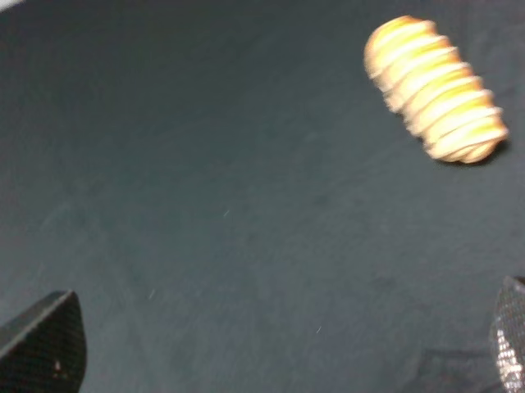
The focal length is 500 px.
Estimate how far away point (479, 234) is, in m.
0.41
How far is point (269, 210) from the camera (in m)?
0.43
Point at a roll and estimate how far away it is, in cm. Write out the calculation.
Position in the image: (435, 90)
Edges: (380, 26), (485, 156)
Apparent size = √((485 − 380)² + (156 − 26)²) = 167 px
Actual size ≈ 14.3 cm
Distance from the camera = focal length × actual size / apparent size = 500 × 14.3 / 167 = 42.8 cm
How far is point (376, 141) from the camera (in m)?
0.45
